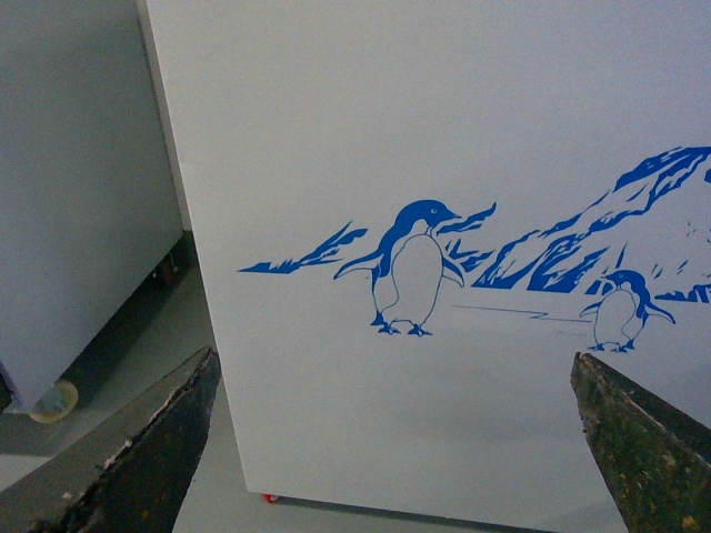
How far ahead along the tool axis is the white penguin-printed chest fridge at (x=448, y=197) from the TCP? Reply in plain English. Along where the gripper points, the separation between its tips and the white penguin-printed chest fridge is 226 mm.
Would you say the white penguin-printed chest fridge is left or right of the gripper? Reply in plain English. Aligning the TCP with the white penguin-printed chest fridge requires a shift to the right.
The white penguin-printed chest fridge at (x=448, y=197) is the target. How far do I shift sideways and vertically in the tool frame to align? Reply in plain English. The alignment correction needed for the white penguin-printed chest fridge at (x=448, y=197) in the gripper's frame is 58 mm to the right and 43 mm down.
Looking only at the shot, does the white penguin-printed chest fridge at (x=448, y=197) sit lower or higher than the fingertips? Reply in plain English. In the shot, the white penguin-printed chest fridge at (x=448, y=197) appears higher than the fingertips.
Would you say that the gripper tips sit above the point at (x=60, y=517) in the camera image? Yes.
